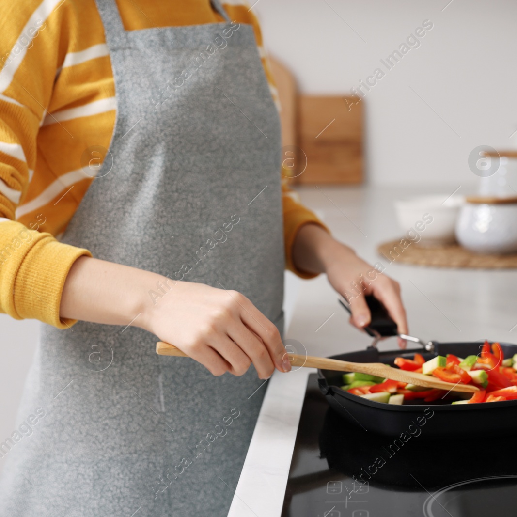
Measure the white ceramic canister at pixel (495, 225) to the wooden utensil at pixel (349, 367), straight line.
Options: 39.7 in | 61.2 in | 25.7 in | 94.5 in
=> 25.7 in
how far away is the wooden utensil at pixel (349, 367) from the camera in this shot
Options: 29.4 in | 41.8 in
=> 41.8 in
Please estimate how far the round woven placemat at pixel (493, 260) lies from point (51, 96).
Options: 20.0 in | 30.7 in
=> 30.7 in
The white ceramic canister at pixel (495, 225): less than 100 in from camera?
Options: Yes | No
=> Yes
